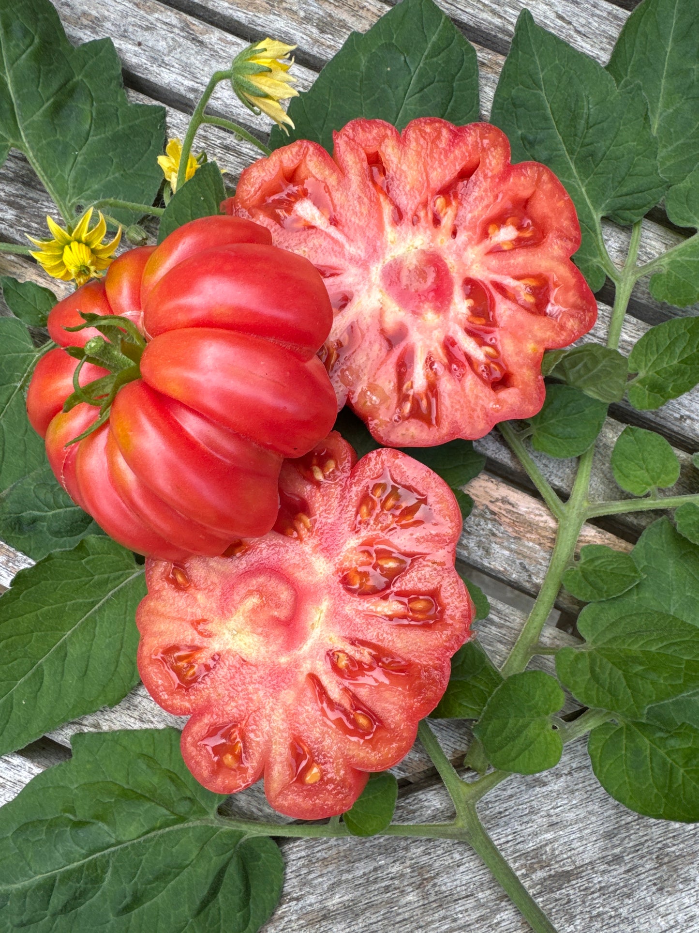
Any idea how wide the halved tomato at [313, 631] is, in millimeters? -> 108
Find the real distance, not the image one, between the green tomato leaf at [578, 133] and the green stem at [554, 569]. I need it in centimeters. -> 13.1
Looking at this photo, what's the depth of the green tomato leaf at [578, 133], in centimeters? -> 33.9
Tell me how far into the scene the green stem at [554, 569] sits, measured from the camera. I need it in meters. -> 0.343
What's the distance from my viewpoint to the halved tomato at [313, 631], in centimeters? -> 32.1
